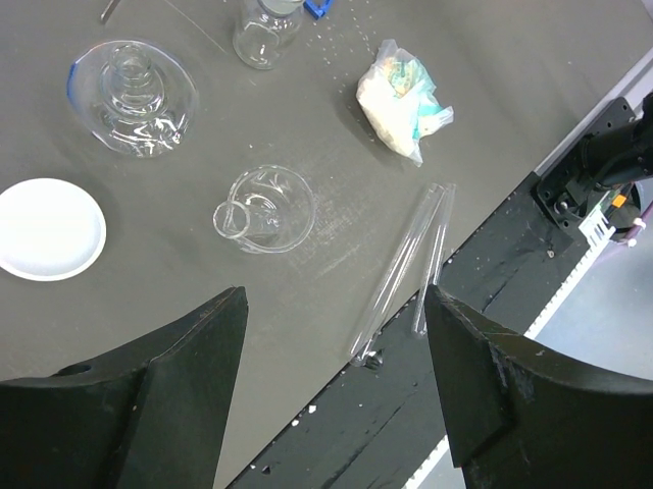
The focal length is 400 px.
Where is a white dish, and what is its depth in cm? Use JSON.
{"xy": [53, 226], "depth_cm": 25.7}
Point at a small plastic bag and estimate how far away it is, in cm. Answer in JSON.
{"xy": [402, 109], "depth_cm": 33.4}
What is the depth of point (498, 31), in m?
0.43
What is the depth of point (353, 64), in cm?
36.4
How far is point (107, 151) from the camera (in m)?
0.29
